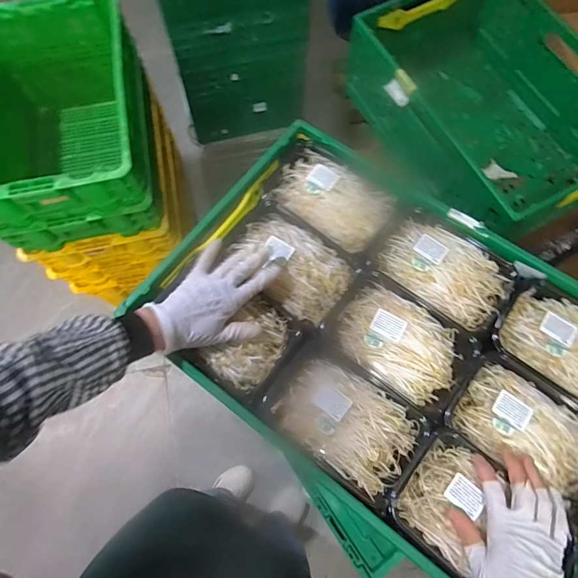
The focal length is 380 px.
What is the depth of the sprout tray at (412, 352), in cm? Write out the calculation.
Edge pixels: (343, 307), (453, 384)
Actual size ≈ 17.3 cm
Apparent size = sqrt((453 - 343)^2 + (384 - 307)^2) = 134 px
Depth = focal length * actual size / apparent size = 380 * 17.3 / 134 = 49.1 cm
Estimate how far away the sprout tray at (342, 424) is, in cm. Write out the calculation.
Edge pixels: (277, 375), (406, 465)
Actual size ≈ 18.8 cm
Apparent size = sqrt((406 - 277)^2 + (465 - 375)^2) = 157 px
Depth = focal length * actual size / apparent size = 380 * 18.8 / 157 = 45.5 cm
